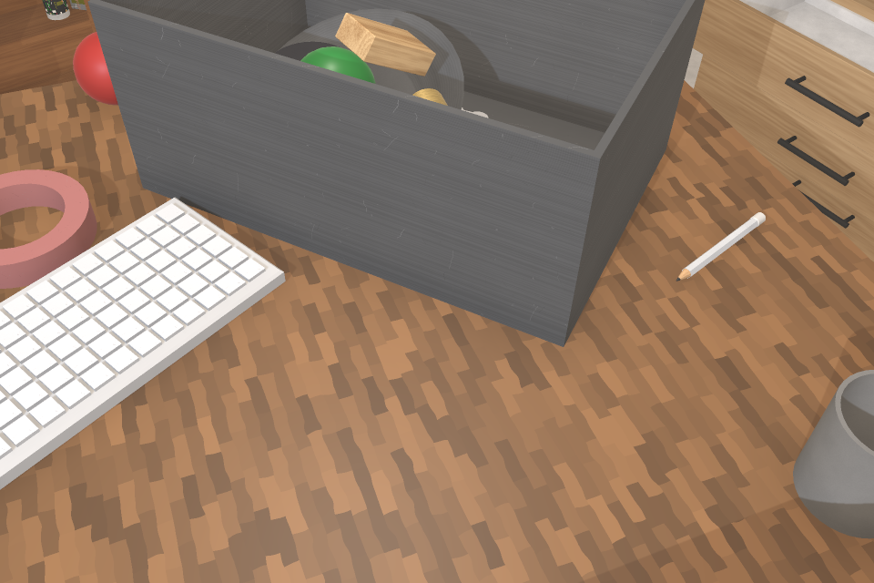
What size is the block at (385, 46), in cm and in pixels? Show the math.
True span ≈ 7.8 cm
Edge pixels: (338, 32), (431, 60)
Apparent span = √((431 - 338)² + (60 - 32)²) = 97 px
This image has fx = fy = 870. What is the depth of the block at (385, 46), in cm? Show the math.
Depth = focal length · true span / apparent span = 870 · 7.8 / 97 = 70.0 cm
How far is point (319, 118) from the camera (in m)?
0.582
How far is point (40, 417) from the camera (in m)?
0.553
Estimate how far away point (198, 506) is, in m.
0.530
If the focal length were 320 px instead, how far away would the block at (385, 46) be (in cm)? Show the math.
Depth = focal length · true span / apparent span = 320 · 7.8 / 97 = 25.7 cm
